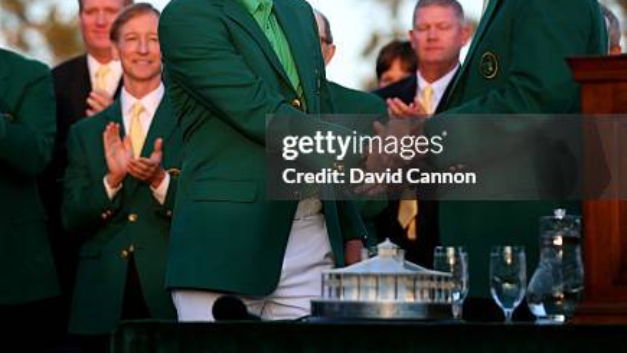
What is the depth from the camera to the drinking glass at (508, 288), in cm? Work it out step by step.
Edge pixels: (508, 245), (508, 322)
Physical size parallel to the image plane ≈ 18.6 cm
Apparent size = 322 − 245 = 77 px
Focal length ≈ 3510 px
Distance = focal length × physical size ÷ apparent size = 3510 × 18.6 ÷ 77 = 847.9 cm
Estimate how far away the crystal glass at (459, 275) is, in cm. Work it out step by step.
Edge pixels: (453, 246), (453, 318)
Physical size parallel to the image plane ≈ 17.3 cm
Apparent size = 318 − 246 = 72 px
Distance = focal length × physical size ÷ apparent size = 3510 × 17.3 ÷ 72 = 843.4 cm
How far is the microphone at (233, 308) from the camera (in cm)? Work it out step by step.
Edge pixels: (213, 317), (260, 317)
Physical size parallel to the image plane ≈ 10.5 cm
Apparent size = 260 − 213 = 47 px
Distance = focal length × physical size ÷ apparent size = 3510 × 10.5 ÷ 47 = 784.1 cm
